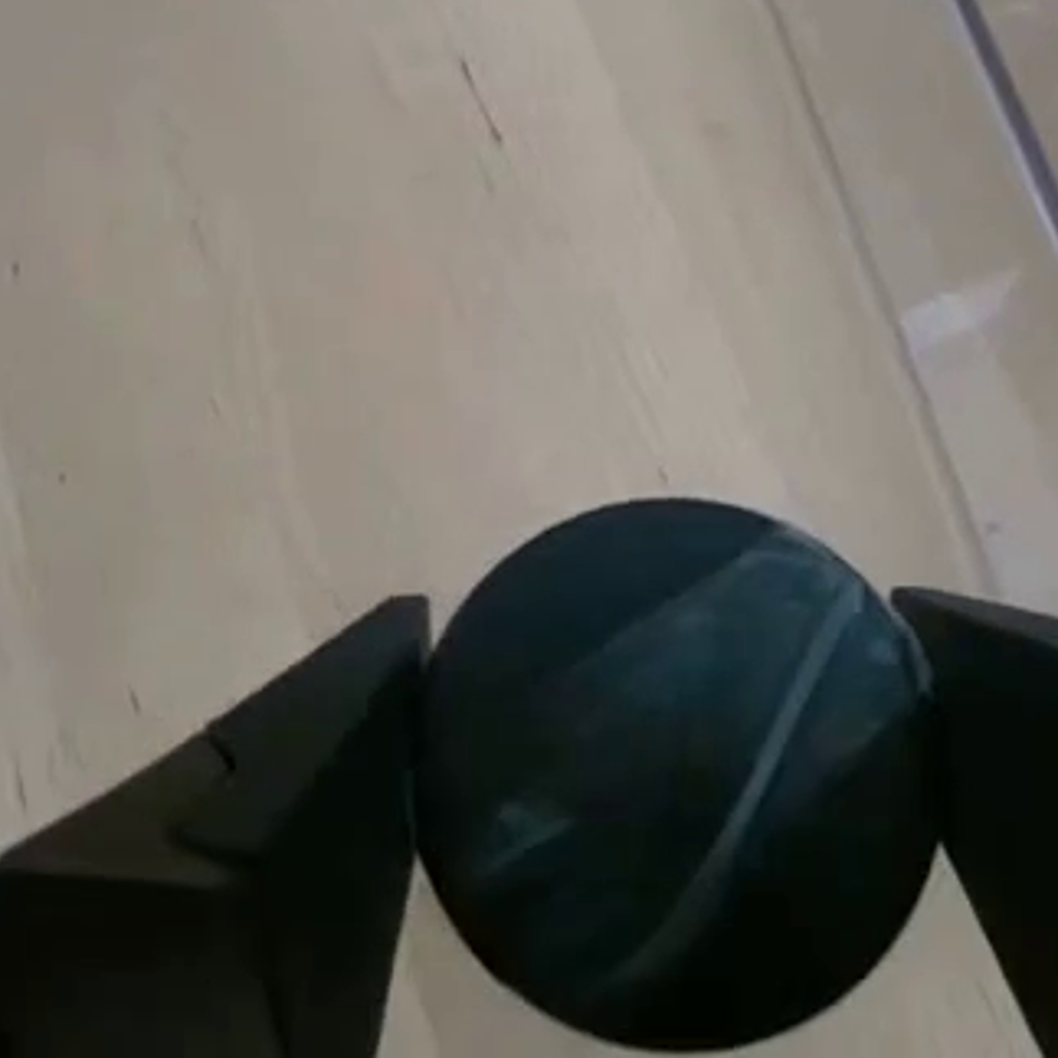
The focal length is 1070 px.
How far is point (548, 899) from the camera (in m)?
0.088
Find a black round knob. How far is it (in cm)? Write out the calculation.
Position in the image: (673, 764)
Endpoints: (417, 774), (925, 774)
Span in the image = 925 - 417 = 508 px
True span ≈ 4.4 cm
Depth = focal length × true span / span in the image = 1070 × 4.4 / 508 = 9.3 cm
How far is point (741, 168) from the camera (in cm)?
21.7
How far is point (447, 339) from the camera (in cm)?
21.1
